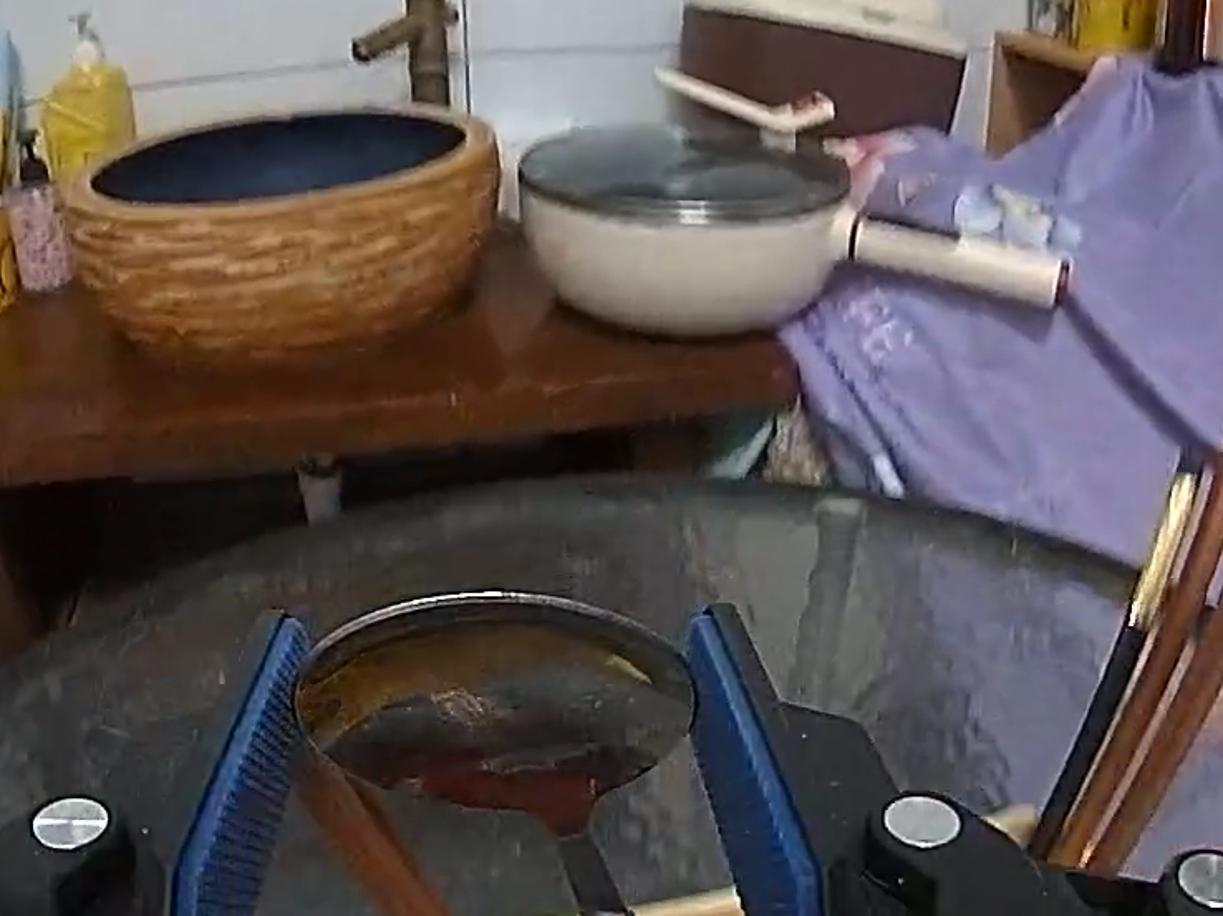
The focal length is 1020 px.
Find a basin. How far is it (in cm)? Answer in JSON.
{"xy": [282, 232], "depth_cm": 71.0}
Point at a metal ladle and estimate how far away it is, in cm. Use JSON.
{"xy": [497, 696], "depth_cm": 11.4}
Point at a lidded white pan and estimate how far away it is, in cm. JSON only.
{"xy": [671, 232], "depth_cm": 74.1}
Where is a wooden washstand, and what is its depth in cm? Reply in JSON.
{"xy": [307, 398], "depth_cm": 75.0}
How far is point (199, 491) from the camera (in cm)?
110.5
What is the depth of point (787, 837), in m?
0.078
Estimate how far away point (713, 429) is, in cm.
83.3
